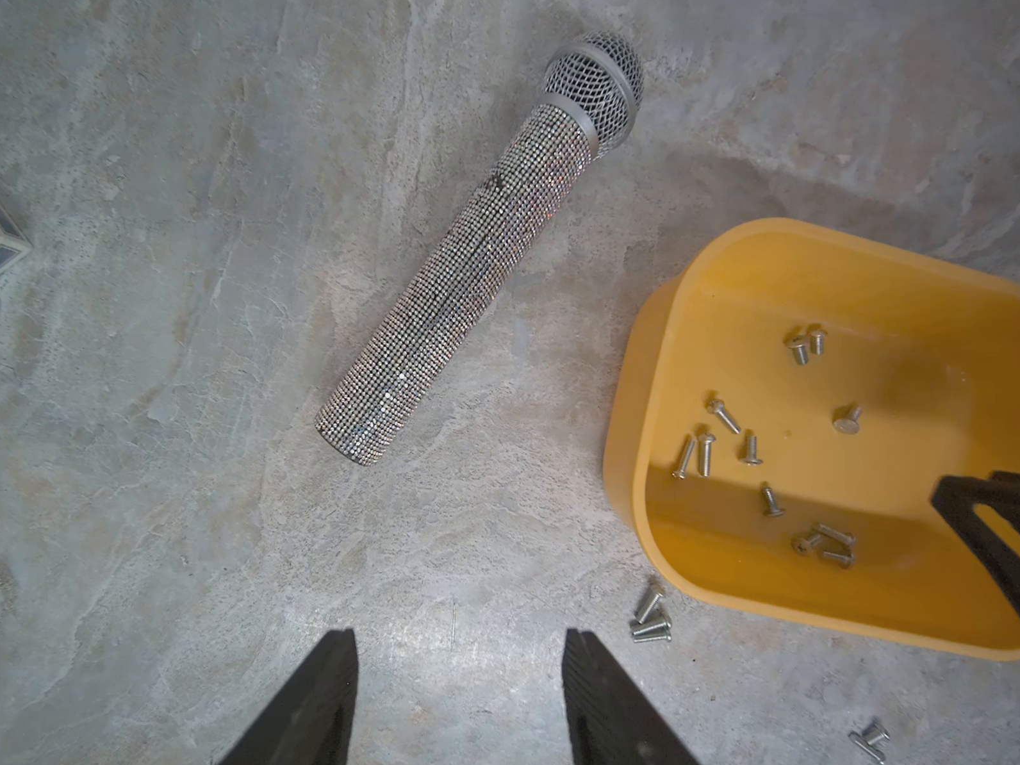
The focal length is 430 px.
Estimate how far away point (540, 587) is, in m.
0.253
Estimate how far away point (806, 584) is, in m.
0.233
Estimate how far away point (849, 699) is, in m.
0.273
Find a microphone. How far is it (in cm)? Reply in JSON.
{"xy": [579, 122], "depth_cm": 19.9}
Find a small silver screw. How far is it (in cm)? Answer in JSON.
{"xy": [716, 408], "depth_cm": 24.7}
